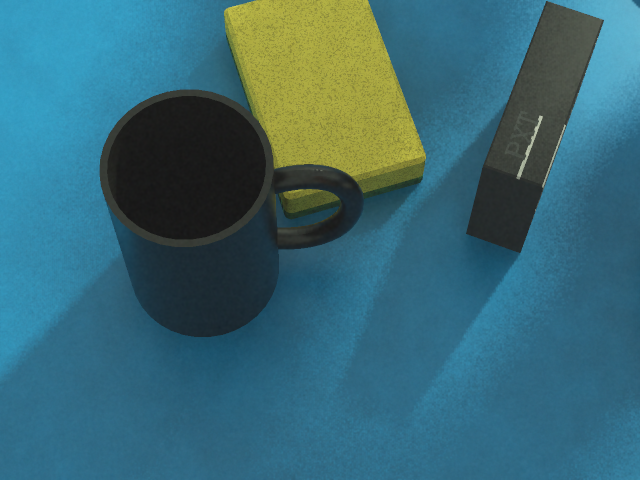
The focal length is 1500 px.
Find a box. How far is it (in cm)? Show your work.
Location: (533, 126)
Edges: (490, 241), (574, 10)
Size in the image = √((574 - 490)² + (241 - 10)²) = 246 px
Real size ≈ 10.9 cm
Distance from the camera = focal length · real size / size in the image = 1500 · 10.9 / 246 = 66.5 cm
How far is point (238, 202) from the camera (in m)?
0.673
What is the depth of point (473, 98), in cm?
70.7
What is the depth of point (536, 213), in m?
0.684
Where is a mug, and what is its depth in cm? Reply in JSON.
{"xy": [202, 191], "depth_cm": 67.2}
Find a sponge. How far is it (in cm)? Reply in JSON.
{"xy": [325, 94], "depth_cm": 67.9}
